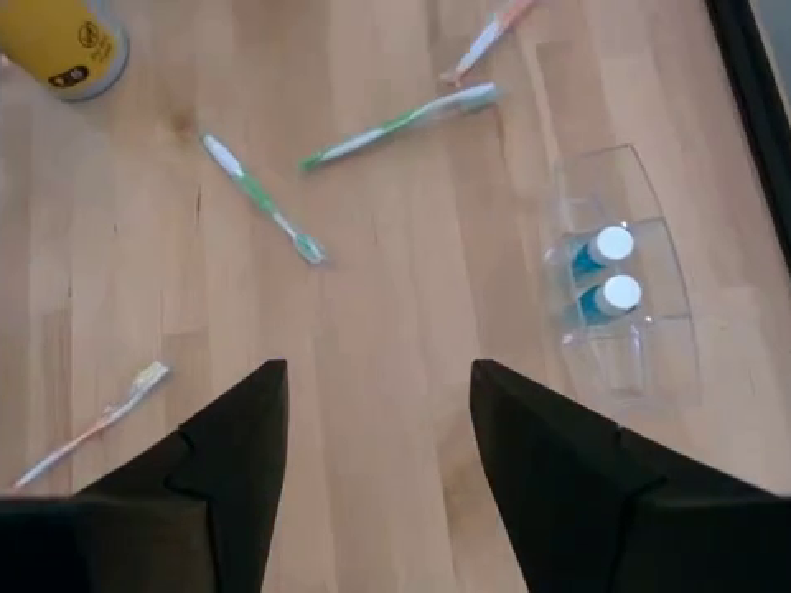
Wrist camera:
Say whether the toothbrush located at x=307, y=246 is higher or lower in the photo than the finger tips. higher
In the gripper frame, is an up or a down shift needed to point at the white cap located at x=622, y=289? down
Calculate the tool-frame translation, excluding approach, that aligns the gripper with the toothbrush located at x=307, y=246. 3.6 cm left, then 7.3 cm down
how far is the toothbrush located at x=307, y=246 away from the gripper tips 37.6 cm
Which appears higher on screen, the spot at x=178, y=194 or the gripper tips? the spot at x=178, y=194
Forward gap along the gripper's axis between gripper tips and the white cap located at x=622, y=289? 22.5 cm
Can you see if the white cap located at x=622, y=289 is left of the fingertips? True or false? false
